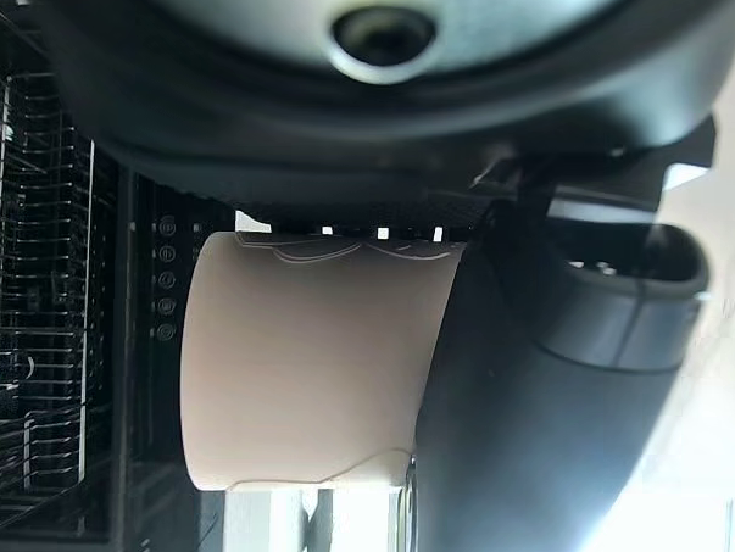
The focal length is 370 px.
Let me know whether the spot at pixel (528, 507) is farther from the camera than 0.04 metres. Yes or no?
Yes

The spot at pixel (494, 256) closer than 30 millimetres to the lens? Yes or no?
No

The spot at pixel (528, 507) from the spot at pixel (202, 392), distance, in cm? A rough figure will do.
~7 centimetres

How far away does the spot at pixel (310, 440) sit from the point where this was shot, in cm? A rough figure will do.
9 centimetres, roughly.

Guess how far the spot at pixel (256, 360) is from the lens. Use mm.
That's 90 millimetres.

